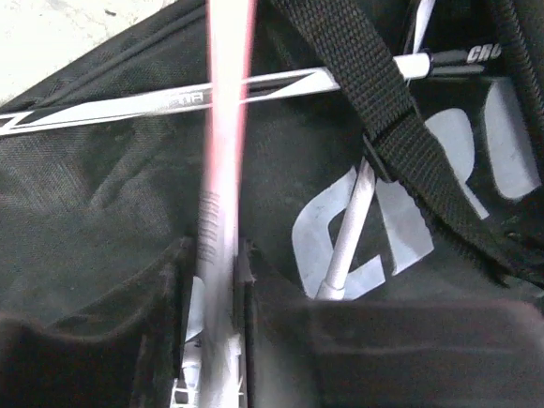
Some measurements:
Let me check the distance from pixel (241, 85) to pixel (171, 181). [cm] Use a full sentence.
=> A straight line from pixel (241, 85) to pixel (171, 181) would be 4.3 cm long.
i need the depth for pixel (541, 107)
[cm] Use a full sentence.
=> As far as I can tell, pixel (541, 107) is 11.9 cm from the camera.
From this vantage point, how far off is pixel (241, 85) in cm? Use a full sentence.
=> The z-distance from the camera to pixel (241, 85) is 11.4 cm.
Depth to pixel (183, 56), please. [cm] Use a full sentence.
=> Pixel (183, 56) appears at a camera distance of 12.0 cm.
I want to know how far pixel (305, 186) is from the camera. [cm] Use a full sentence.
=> The distance between the camera and pixel (305, 186) comes out to 15.2 cm.
